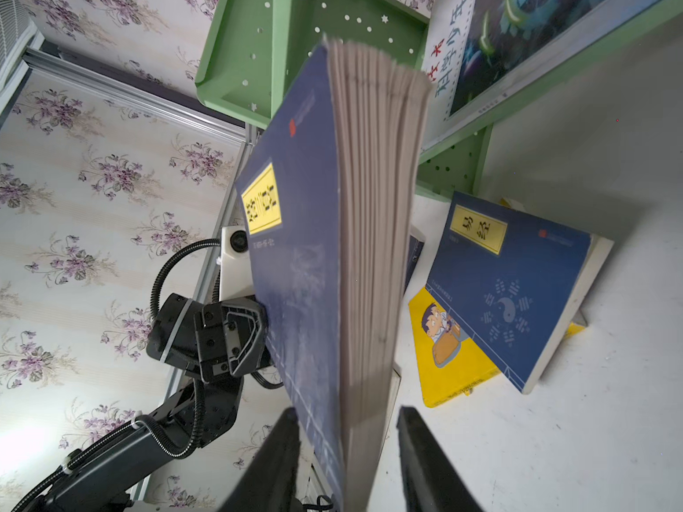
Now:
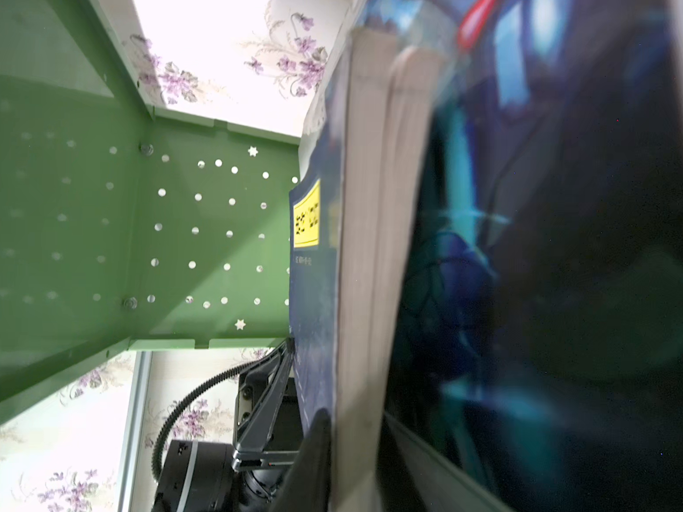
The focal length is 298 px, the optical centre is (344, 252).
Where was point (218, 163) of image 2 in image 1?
[358, 20]
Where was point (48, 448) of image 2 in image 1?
[135, 287]
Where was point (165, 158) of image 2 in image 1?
[324, 5]
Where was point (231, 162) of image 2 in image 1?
[367, 22]
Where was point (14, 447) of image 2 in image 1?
[112, 278]
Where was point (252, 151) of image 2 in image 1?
[384, 19]
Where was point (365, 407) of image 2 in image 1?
moved
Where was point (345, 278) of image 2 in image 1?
moved
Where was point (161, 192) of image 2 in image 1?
[317, 29]
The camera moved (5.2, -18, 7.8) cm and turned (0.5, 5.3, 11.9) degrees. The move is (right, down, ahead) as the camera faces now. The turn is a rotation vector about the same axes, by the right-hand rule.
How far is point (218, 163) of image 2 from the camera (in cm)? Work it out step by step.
In image 1: (358, 20)
Lens distortion: small, but non-square pixels can throw off triangulation
Depth by eye ~ 29.1 cm
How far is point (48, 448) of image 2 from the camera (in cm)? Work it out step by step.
In image 1: (135, 287)
Lens distortion: small, but non-square pixels can throw off triangulation
Depth by eye ~ 61.9 cm
